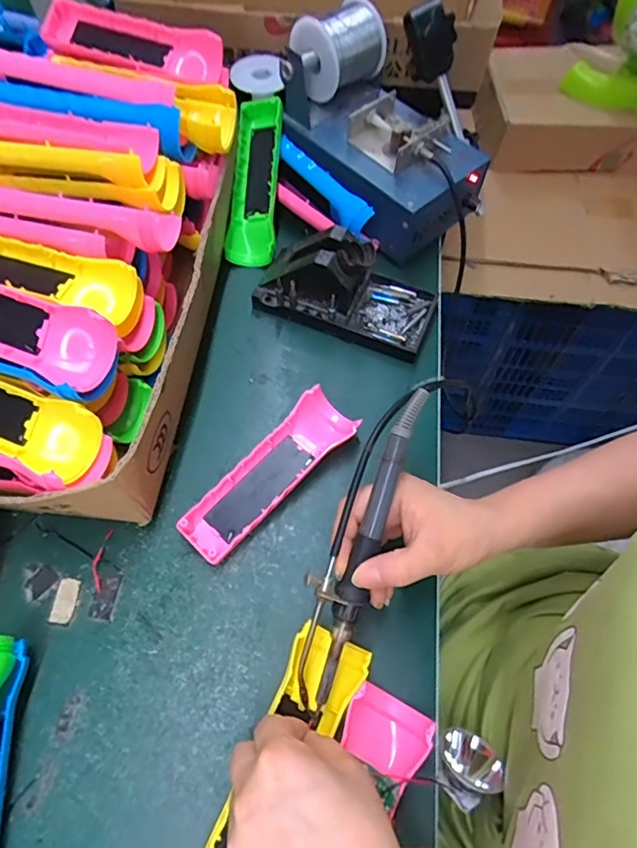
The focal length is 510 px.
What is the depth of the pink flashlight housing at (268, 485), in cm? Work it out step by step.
Endpoints: (194, 549), (335, 408)
Actual span ≈ 15.4 cm
Span in the image = √((335 - 194)² + (549 - 408)²) = 199 px
Depth = focal length × actual span / span in the image = 510 × 15.4 / 199 = 39.5 cm
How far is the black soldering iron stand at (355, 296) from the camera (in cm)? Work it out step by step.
Endpoints: (274, 261), (433, 316)
Actual span ≈ 15.0 cm
Span in the image = √((433 - 274)² + (316 - 261)²) = 168 px
Depth = focal length × actual span / span in the image = 510 × 15.0 / 168 = 45.5 cm
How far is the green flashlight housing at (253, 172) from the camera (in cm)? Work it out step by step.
Endpoints: (266, 97), (247, 268)
Actual span ≈ 16.6 cm
Span in the image = √((266 - 247)² + (268 - 97)²) = 172 px
Depth = focal length × actual span / span in the image = 510 × 16.6 / 172 = 49.2 cm
